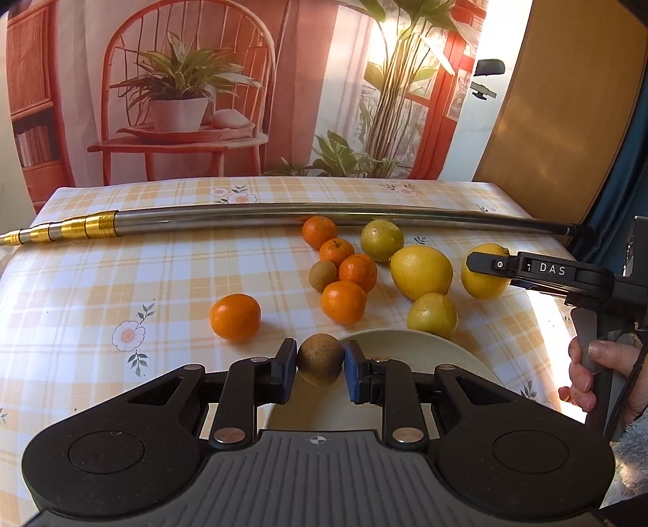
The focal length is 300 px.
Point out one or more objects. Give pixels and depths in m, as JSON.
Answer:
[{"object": "greenish lemon", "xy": [382, 241], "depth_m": 0.308}, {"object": "cream plate", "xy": [421, 345], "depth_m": 0.227}, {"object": "table", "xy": [121, 276], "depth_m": 0.251}, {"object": "big lemon", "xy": [421, 273], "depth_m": 0.263}, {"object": "telescopic metal rod", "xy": [283, 214], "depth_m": 0.330}, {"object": "smaller lemon", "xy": [432, 315], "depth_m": 0.233}]

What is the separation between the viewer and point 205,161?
0.675 m

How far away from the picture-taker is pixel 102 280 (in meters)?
0.244

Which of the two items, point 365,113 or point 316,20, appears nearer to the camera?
point 316,20

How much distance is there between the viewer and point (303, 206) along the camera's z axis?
337 mm

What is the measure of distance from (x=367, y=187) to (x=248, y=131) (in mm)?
364

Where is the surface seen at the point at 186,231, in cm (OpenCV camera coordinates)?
(-14.5, -4.6, 31.3)

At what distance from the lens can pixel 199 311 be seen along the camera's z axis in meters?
0.242

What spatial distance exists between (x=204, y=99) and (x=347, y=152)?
1.248ft

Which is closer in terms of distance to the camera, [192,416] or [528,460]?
[528,460]

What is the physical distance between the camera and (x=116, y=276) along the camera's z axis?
0.250 meters

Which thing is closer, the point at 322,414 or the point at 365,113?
the point at 322,414

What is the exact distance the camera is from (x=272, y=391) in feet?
0.321

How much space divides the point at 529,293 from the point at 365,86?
0.570 m

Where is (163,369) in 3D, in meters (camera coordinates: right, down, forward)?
(-0.116, 0.072, 0.198)

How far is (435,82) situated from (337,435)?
812 mm

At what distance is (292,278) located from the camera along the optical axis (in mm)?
290

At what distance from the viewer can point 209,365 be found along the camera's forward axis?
0.210 meters
